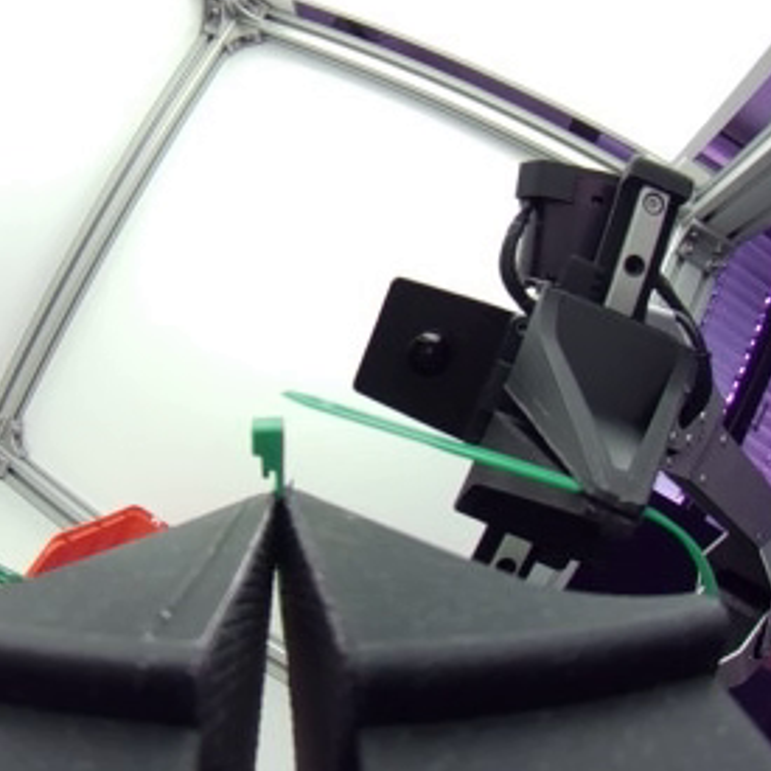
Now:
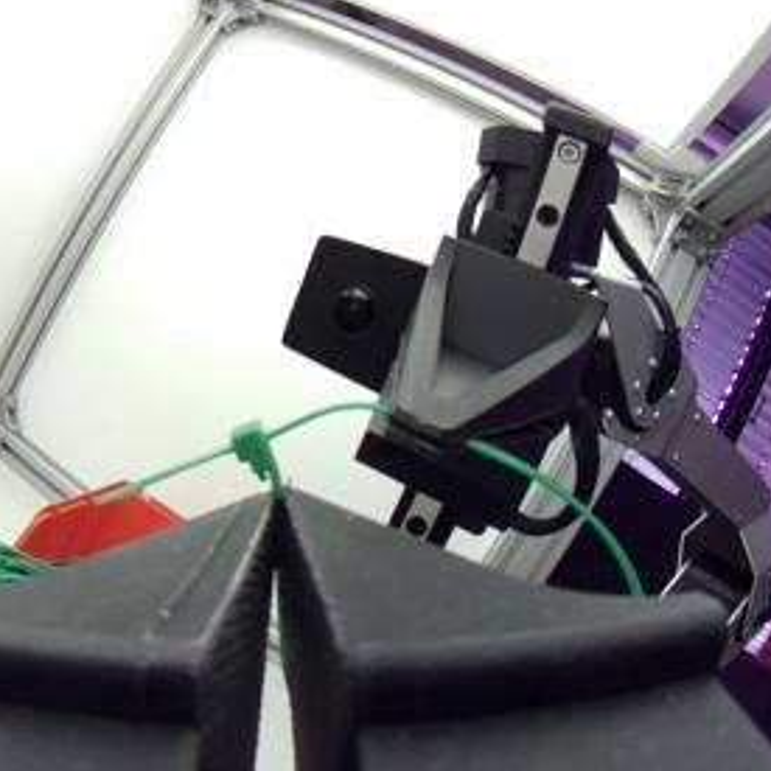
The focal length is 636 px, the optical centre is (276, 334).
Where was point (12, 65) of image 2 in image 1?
[15, 87]
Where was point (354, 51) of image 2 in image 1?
[358, 69]
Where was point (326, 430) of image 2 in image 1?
[336, 451]
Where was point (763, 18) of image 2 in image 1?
[770, 31]
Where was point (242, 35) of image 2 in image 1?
[244, 53]
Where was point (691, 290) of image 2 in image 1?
[697, 303]
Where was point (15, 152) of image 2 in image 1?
[18, 175]
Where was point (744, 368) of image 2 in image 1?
[745, 376]
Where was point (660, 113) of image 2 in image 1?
[665, 127]
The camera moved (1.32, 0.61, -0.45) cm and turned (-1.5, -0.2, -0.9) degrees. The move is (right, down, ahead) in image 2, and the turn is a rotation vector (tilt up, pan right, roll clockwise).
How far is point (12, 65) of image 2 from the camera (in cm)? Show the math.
Same point in image 1: (15, 87)
Lens distortion: too large to triangulate
Depth by eye ≈ 63.0 cm
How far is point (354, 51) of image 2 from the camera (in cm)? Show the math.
Same point in image 1: (358, 69)
Lens distortion: too large to triangulate
Depth by eye ≈ 82.8 cm
